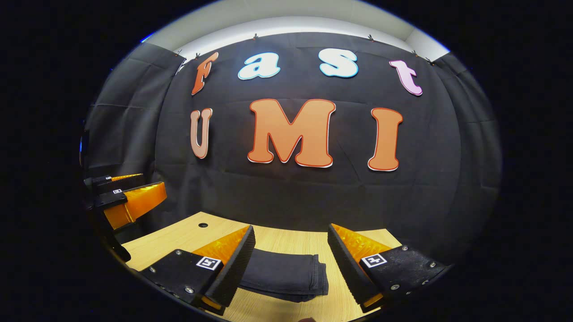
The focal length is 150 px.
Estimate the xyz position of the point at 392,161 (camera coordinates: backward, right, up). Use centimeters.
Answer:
(-48.3, 44.1, 1.4)

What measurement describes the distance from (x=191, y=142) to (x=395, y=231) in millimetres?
1220

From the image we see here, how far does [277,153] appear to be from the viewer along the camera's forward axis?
55.0 centimetres

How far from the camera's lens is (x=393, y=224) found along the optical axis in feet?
1.743

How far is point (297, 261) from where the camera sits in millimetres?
376

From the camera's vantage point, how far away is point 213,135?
0.588 metres

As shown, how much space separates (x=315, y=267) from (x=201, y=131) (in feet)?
2.611

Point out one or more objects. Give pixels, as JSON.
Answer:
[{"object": "jeans", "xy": [286, 277]}]

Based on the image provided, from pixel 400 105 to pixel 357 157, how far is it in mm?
363

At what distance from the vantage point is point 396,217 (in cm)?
52.2

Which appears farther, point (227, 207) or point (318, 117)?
point (227, 207)

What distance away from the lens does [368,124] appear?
0.478 meters

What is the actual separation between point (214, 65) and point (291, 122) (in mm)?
604

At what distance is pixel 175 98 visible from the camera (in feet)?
1.795

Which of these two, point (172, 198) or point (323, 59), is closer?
point (323, 59)

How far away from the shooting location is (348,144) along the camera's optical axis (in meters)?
0.505

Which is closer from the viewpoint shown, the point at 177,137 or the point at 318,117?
the point at 318,117

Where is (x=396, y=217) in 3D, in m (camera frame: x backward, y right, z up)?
(-0.521, 0.555, -0.301)
